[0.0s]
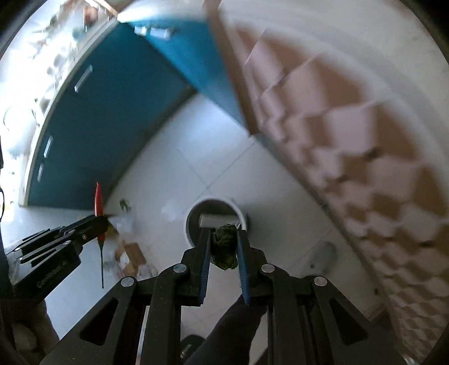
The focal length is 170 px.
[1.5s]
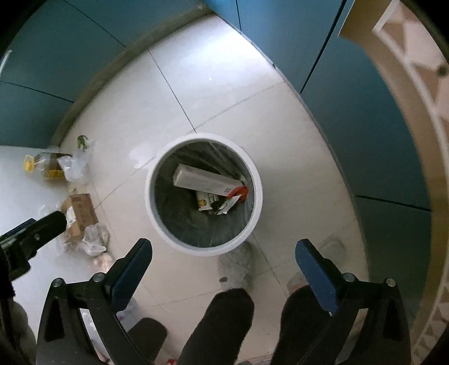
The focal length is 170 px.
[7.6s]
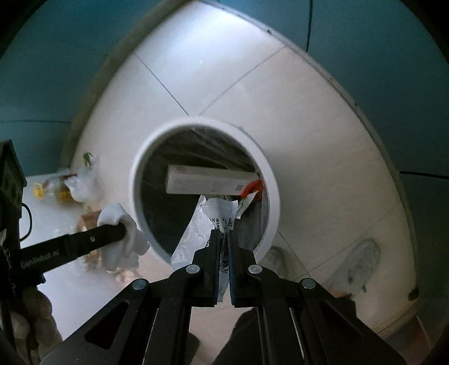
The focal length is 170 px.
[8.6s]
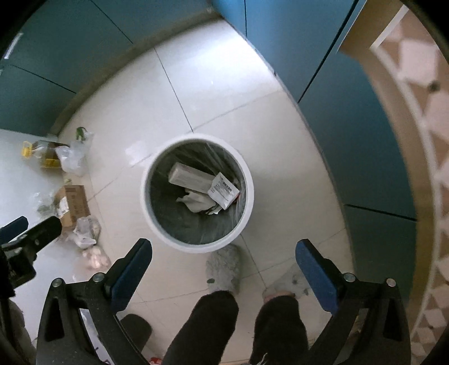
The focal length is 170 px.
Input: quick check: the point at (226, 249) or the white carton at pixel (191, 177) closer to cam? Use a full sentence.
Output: Measured from the camera, the closer of the point at (226, 249) and the white carton at pixel (191, 177) is the white carton at pixel (191, 177).
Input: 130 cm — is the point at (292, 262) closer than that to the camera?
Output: yes
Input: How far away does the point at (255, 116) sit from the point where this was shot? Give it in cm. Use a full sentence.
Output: The distance between the lens and the point at (255, 116) is 55.0 cm.
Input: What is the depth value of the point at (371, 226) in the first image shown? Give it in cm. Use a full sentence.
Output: The point at (371, 226) in the first image shown appears at a camera distance of 20.8 cm.
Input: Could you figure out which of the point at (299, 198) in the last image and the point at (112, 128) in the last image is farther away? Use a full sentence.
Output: Looking at the point at (299, 198) in the last image and the point at (112, 128) in the last image, the one further back is the point at (112, 128) in the last image.
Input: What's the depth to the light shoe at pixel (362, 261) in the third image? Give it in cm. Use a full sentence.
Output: The range from the camera to the light shoe at pixel (362, 261) in the third image is 36.9 cm.
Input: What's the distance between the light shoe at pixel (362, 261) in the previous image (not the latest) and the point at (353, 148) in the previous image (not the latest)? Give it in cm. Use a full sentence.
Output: From the light shoe at pixel (362, 261) in the previous image (not the latest) to the point at (353, 148) in the previous image (not the latest) it is 33.7 cm.
